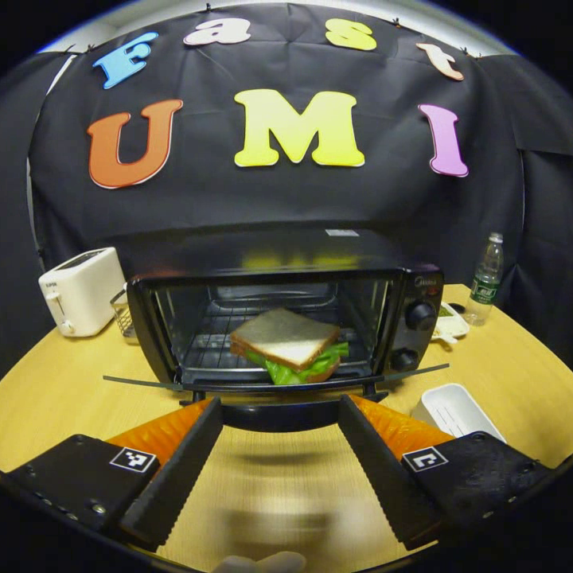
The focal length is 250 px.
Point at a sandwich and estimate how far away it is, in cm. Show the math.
Position in the image: (285, 341)
Edge pixels: (233, 331), (338, 365)
Span in the image = sqrt((338 - 233)^2 + (365 - 331)^2) = 110 px
Actual span: about 13.4 cm
Distance from the camera = focal length * actual span / span in the image = 250 * 13.4 / 110 = 30.5 cm
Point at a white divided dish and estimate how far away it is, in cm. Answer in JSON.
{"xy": [448, 408], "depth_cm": 24.0}
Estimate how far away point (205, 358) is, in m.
0.31
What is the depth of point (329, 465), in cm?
20.2
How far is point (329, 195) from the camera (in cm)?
56.9
